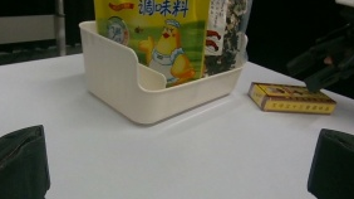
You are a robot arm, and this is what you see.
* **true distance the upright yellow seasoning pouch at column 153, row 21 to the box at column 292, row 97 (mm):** 246
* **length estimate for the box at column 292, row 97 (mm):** 133
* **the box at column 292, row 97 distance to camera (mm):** 417
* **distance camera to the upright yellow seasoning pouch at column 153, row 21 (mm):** 324
